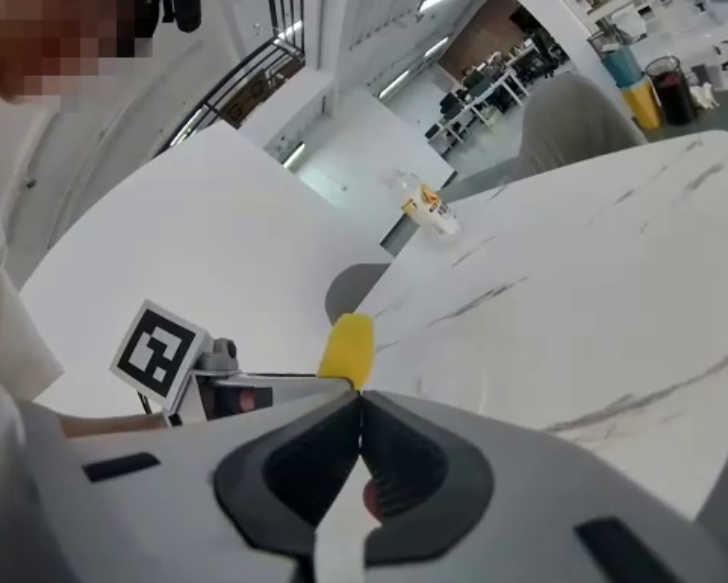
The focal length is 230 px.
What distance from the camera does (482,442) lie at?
59mm

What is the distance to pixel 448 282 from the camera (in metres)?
0.377

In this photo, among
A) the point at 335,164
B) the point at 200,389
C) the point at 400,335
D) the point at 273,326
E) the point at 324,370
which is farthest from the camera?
the point at 335,164

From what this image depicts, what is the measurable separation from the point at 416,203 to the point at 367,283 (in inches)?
22.65

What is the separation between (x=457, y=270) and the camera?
0.377 metres

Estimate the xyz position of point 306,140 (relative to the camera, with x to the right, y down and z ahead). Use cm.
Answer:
(-100.0, -265.3, 348.1)

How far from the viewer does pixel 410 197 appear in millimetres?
390

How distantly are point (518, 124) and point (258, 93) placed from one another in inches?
165.21

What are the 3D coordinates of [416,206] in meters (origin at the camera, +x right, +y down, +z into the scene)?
(0.097, -0.154, 0.397)

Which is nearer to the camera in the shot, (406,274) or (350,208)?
(406,274)

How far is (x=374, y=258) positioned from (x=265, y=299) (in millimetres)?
711

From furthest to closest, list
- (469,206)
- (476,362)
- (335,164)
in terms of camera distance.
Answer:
(335,164) > (469,206) > (476,362)

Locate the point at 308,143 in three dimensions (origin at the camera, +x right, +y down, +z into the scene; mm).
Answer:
(-973, -2598, 3499)

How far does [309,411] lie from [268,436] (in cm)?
2.2

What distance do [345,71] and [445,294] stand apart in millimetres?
4048

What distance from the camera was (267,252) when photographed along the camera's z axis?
126.4 cm

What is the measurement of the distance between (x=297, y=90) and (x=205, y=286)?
2967 mm

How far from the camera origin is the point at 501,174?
243.6cm

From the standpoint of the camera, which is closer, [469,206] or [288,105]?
[469,206]

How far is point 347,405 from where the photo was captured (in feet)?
0.309

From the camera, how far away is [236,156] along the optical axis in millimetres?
1196

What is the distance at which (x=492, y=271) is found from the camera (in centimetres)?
29.8

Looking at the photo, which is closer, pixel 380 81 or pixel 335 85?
pixel 335 85
